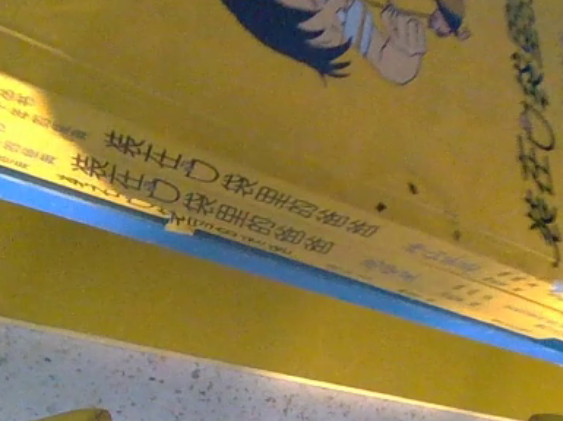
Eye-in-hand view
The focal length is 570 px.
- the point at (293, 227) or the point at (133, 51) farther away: The point at (293, 227)
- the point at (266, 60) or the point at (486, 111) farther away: The point at (486, 111)
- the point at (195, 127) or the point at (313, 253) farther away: The point at (313, 253)
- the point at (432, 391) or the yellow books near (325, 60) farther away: The point at (432, 391)
